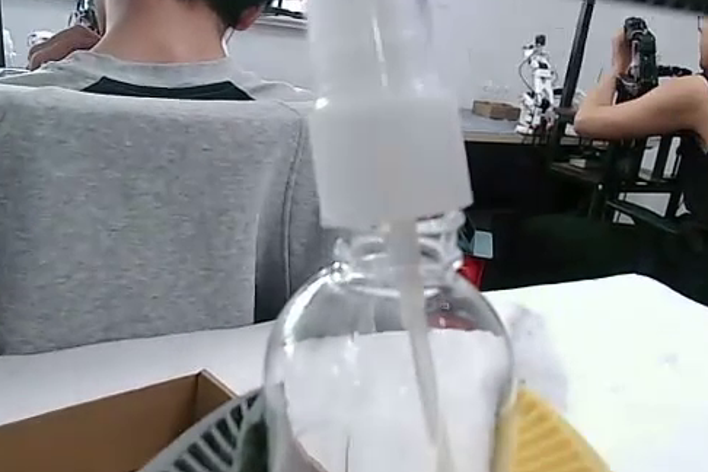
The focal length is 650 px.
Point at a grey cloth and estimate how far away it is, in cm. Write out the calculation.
Position in the image: (60, 217)
Opposite edges: (110, 96), (110, 338)
Apparent size = 338 − 96 = 242 px
Physical size ≈ 17.0 cm
Distance = focal length × physical size ÷ apparent size = 650 × 17.0 ÷ 242 = 45.7 cm
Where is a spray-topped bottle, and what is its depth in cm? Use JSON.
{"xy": [391, 363], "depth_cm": 10.0}
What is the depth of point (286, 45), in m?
2.387
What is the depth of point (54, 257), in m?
0.437
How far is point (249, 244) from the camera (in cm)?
51.2
